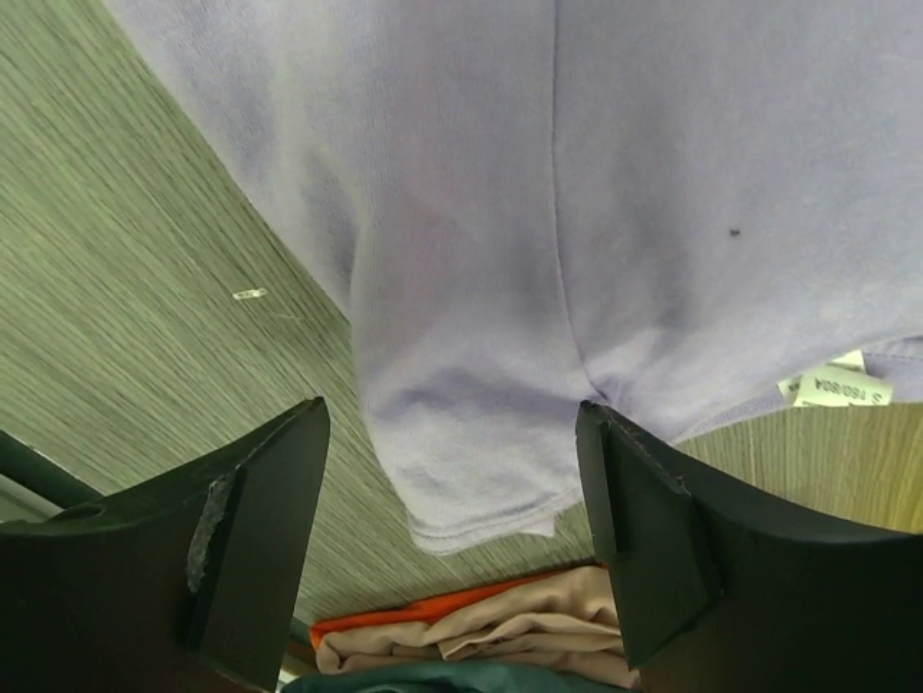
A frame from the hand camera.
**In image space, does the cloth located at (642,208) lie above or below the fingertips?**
above

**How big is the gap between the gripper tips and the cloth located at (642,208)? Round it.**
about 3 inches

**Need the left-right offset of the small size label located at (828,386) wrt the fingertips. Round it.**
5 inches to the right

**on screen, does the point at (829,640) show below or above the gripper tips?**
below

